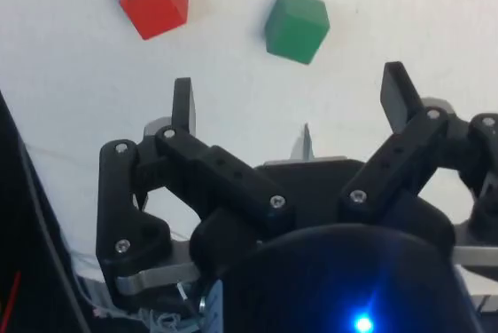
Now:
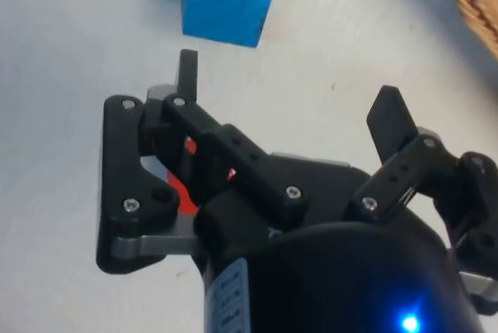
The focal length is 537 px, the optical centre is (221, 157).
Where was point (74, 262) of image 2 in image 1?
[106, 101]
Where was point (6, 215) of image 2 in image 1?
[41, 69]
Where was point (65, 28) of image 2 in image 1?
out of view
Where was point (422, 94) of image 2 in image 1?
out of view
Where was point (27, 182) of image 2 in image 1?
[43, 38]
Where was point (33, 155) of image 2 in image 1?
[36, 15]
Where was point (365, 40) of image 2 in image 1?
out of view
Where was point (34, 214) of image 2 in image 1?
[59, 65]
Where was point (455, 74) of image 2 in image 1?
out of view
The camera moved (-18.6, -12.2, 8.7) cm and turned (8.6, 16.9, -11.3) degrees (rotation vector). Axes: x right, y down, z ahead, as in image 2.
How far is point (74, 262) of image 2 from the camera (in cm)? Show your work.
In image 1: (106, 101)
Lens distortion: small
Without the rotation = (106, 101) rotated by (-8.6, -16.9, 11.3) degrees = (-67, 140)
Shift in x = -67 − 74 = -141 px
Pixels from centre = -67 − 221 = -288 px
Depth = (focal length × move right − pixels from centre × move ahead) / shift = (537 × (-18.6) − (-288) × 8.7) / (-141) = (-9988.2 − (-2505.6)) / (-141) = -7482.6 / (-141) = 53.1 cm
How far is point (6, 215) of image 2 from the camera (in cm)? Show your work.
In image 1: (41, 69)
Lens distortion: small
Without the rotation = (41, 69) rotated by (-8.6, -16.9, 11.3) degrees = (-137, 88)
Shift in x = -137 − 6 = -143 px
Pixels from centre = -137 − 221 = -358 px
Depth = (focal length × move right − pixels from centre × move ahead) / shift = (537 × (-18.6) − (-358) × 8.7) / (-143) = (-9988.2 − (-3114.6)) / (-143) = -6873.6 / (-143) = 48.1 cm
